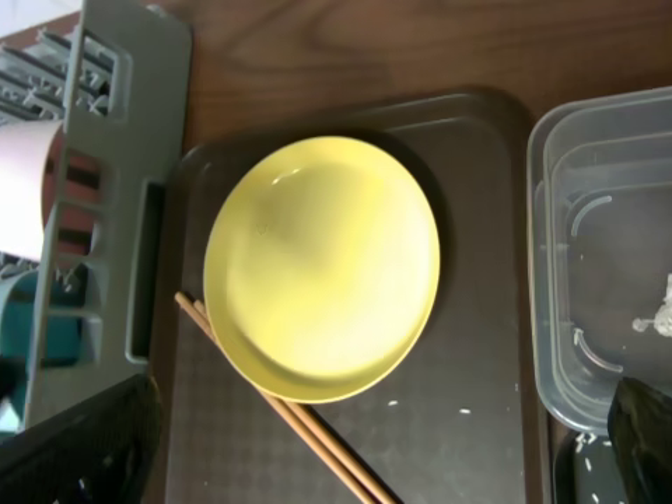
How far forward along the gripper's axis does the yellow plate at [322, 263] sit relative to the gripper's fingertips?
Answer:
Approximately 0.226 metres.
Align with the yellow plate: left or right?
Answer:
Left.
